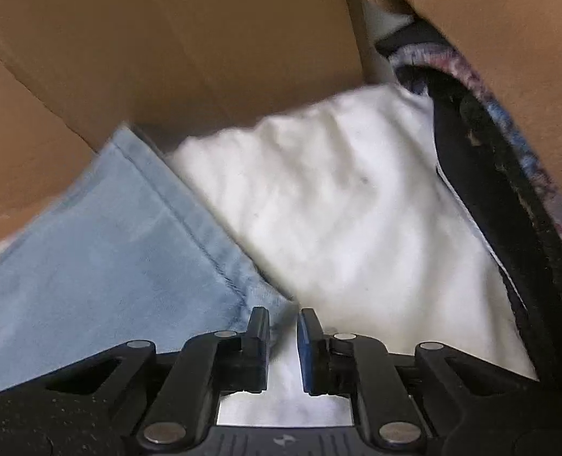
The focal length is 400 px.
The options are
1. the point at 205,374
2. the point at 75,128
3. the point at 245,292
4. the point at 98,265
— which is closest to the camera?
the point at 205,374

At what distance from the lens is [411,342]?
15.4cm

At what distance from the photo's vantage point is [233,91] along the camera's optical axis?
0.278 metres

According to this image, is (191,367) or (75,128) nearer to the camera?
(191,367)

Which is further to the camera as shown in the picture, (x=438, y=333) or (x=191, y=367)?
(x=438, y=333)

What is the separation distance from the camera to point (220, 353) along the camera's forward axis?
0.298 ft

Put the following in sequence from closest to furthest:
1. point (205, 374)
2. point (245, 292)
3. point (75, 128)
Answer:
point (205, 374), point (245, 292), point (75, 128)

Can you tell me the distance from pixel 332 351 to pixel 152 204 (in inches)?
7.05

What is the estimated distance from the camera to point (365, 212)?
0.199m

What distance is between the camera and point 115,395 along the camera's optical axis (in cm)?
6.4

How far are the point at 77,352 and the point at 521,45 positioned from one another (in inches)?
9.59

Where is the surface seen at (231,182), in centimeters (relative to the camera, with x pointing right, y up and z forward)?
(-3.0, 2.7, 23.5)

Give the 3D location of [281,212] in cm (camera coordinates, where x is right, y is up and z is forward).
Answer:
(0.0, 0.8, 21.3)

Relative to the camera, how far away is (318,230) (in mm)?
202

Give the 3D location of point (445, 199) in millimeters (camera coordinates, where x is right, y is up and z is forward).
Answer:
(85, 15, 195)

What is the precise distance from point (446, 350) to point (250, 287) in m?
0.116

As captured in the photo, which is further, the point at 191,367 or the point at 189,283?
the point at 189,283

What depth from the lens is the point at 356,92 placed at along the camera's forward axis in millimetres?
262

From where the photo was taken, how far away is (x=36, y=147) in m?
0.301

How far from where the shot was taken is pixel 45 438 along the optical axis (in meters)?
0.049

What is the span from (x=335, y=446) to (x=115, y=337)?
0.173m

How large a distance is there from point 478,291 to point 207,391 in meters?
0.134

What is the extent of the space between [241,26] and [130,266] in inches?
6.48
